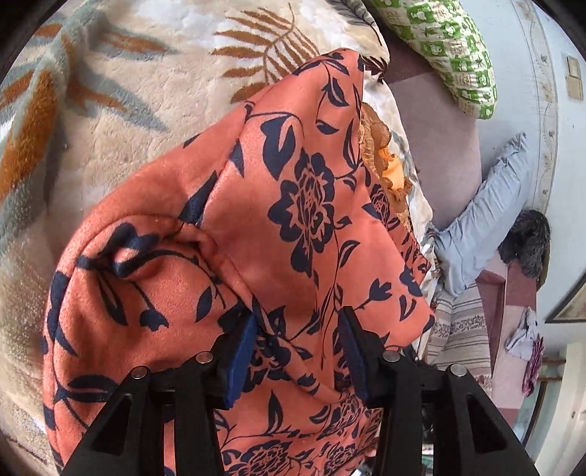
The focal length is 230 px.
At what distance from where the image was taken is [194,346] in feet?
0.286

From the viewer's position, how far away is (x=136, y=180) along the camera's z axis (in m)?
0.073

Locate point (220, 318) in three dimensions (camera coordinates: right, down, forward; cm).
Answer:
(-3.2, 3.5, 9.7)

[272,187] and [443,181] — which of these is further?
[443,181]

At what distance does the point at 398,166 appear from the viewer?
0.305 m

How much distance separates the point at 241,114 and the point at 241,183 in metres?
0.041

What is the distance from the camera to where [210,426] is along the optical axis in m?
0.044

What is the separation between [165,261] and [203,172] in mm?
39

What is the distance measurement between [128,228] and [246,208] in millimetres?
48

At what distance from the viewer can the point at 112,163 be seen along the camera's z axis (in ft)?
0.267

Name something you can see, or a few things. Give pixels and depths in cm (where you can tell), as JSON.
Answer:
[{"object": "brown-orange knitted collar", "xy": [385, 161], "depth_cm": 28.5}, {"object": "striped cloth", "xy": [461, 334], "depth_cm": 77.9}, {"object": "green patterned pillow", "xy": [457, 45]}, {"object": "mauve sheet", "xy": [438, 139], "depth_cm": 39.0}, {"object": "blue-grey pillow", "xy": [483, 222], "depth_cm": 51.2}, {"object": "cream leaf-patterned blanket", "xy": [126, 90], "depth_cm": 8.0}]

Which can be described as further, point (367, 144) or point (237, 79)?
point (367, 144)

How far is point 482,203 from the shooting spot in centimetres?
52.0

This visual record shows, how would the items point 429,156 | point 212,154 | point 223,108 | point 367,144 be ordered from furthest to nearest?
point 429,156
point 367,144
point 223,108
point 212,154

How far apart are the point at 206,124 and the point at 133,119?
0.044 meters

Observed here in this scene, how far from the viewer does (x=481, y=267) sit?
2.204ft

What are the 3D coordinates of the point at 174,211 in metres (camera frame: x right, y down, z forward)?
(-0.046, -0.011, 0.084)

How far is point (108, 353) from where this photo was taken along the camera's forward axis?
6.2 centimetres
